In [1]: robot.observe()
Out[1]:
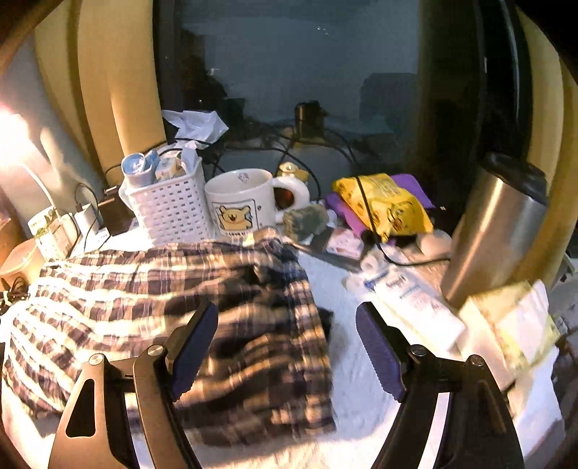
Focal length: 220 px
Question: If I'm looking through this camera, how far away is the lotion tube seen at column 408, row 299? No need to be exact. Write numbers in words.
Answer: Nineteen centimetres

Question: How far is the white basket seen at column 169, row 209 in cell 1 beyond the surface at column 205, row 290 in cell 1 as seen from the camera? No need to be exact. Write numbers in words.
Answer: Eight centimetres

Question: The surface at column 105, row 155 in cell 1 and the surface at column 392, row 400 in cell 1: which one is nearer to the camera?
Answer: The surface at column 392, row 400 in cell 1

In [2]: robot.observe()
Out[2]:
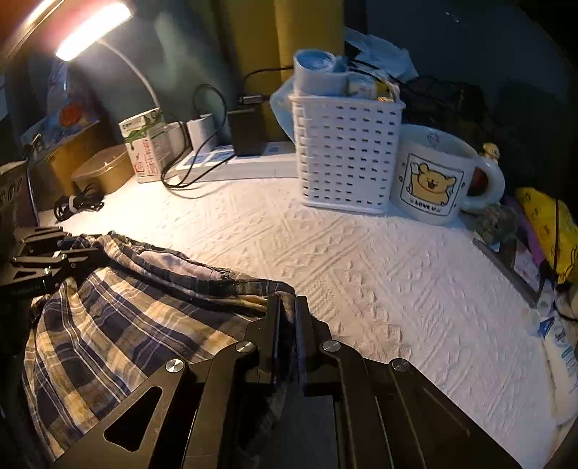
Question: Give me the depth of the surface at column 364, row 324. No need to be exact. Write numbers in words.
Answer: Fourteen centimetres

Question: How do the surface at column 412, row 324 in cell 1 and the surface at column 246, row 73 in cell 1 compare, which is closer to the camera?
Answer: The surface at column 412, row 324 in cell 1

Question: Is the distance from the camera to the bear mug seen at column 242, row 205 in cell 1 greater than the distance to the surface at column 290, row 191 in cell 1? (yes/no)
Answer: No

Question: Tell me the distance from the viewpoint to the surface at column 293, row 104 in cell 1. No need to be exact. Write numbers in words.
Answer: Thirty-three centimetres

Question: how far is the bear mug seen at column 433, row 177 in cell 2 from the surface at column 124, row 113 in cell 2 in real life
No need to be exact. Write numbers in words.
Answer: Fifty centimetres

